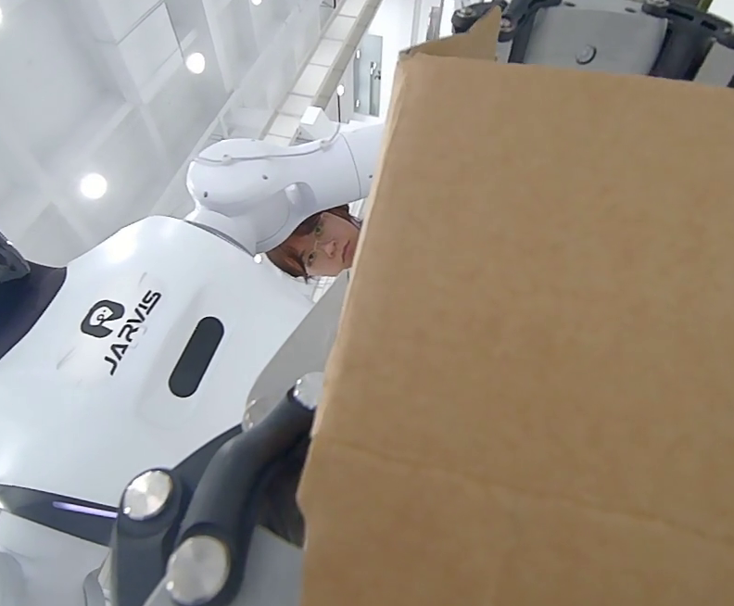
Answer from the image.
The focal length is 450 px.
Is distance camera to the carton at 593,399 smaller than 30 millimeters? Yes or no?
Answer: no
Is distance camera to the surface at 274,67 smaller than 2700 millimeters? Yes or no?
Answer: no
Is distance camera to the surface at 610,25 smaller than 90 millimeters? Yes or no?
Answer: no
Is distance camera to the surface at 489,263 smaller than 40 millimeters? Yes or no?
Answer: no
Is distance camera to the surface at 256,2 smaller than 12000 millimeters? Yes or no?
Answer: yes
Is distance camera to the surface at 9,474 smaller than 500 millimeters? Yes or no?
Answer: yes
